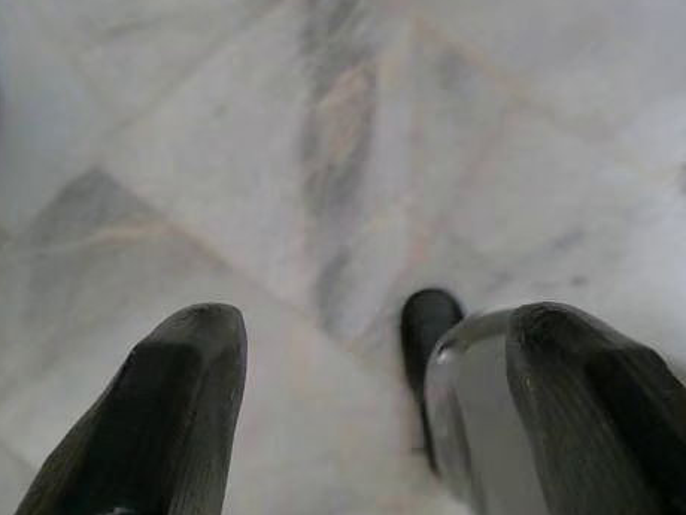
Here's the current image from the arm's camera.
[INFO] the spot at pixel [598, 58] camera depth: 632 millimeters
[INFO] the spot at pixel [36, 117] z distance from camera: 704 millimeters
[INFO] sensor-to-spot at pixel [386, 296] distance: 637 millimeters
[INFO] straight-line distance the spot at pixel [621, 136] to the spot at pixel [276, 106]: 359 millimeters
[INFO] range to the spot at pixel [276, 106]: 663 millimeters
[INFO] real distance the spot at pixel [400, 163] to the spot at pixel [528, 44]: 181 millimeters
